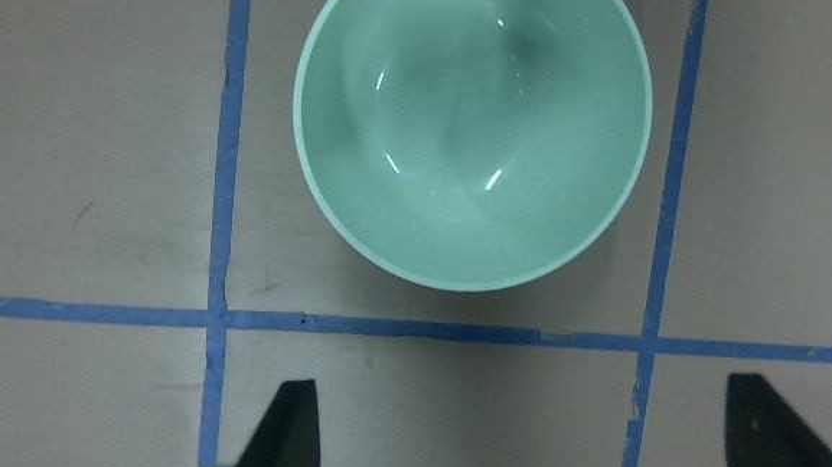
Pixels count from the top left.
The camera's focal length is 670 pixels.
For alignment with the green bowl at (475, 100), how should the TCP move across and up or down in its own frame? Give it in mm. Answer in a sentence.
The sideways and vertical offset from the gripper's axis to the green bowl at (475, 100) is 9 mm to the left and 63 mm up.
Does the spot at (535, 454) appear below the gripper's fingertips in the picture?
Yes.
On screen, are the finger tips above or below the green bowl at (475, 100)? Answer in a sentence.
In the picture, the finger tips are below the green bowl at (475, 100).
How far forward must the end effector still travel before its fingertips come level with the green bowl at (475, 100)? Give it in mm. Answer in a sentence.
Measured along the approach axis, the fingertips are short of the green bowl at (475, 100) by 195 mm.
